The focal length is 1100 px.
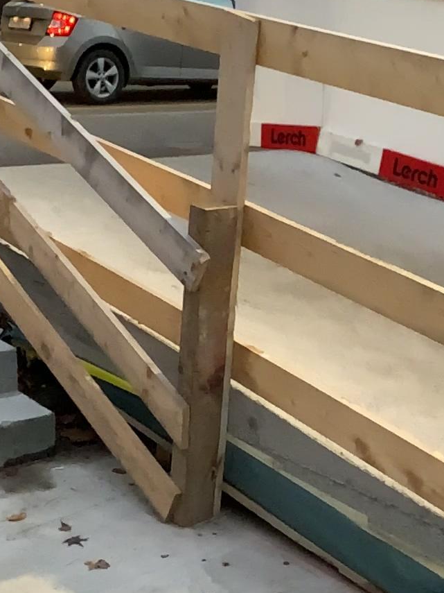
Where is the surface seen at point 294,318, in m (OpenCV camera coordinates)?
(0.26, 0.08, 3.99)

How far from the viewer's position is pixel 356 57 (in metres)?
2.77

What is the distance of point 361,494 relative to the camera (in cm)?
299

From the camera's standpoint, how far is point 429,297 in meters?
2.65

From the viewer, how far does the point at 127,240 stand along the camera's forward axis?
445cm

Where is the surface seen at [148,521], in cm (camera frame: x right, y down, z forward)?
(-23, 69, 341)

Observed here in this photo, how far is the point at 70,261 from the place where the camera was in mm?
3787

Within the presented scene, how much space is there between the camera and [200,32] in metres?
3.17

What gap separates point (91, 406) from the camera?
3670mm

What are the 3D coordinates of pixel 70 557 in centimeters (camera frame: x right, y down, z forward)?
(-44, 76, 318)

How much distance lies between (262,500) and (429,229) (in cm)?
216

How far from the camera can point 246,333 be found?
3852 mm

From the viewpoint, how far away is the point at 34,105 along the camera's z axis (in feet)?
11.9
